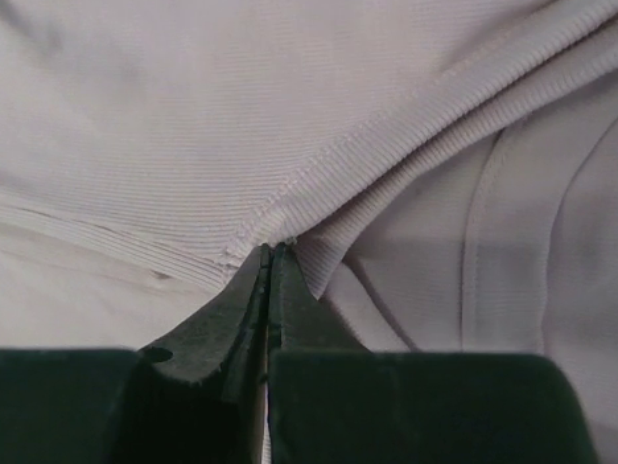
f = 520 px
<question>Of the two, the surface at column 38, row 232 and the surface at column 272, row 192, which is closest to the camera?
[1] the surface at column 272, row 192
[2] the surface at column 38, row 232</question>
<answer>1</answer>
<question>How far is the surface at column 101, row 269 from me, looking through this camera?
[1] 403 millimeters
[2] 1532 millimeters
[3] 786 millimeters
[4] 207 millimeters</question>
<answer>4</answer>
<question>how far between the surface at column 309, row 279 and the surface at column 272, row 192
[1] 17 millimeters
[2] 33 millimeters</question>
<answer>2</answer>
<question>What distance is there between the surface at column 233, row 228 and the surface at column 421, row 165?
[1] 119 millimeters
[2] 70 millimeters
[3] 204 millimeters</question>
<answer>2</answer>
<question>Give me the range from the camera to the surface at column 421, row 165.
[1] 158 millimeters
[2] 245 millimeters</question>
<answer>1</answer>
